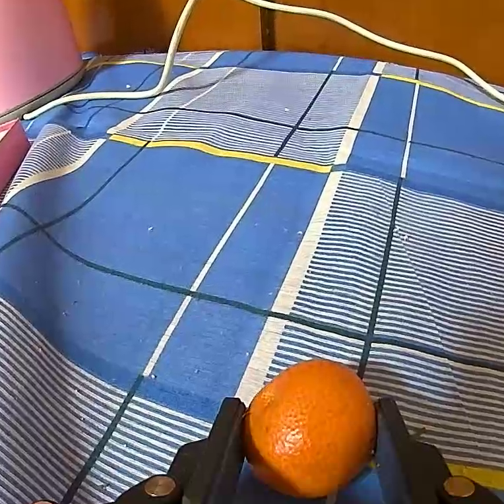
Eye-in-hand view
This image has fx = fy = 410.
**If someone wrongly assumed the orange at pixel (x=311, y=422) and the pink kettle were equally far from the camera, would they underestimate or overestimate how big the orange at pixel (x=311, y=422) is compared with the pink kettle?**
Overestimate

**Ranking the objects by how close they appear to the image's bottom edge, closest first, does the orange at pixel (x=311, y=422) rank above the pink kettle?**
Yes

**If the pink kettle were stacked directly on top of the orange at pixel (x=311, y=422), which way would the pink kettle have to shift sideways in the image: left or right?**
Right

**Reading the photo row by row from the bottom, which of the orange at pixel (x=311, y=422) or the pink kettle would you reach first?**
The orange

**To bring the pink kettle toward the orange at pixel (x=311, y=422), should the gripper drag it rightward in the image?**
Yes

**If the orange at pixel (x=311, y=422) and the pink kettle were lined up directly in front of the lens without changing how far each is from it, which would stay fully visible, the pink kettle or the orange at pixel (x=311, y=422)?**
The orange

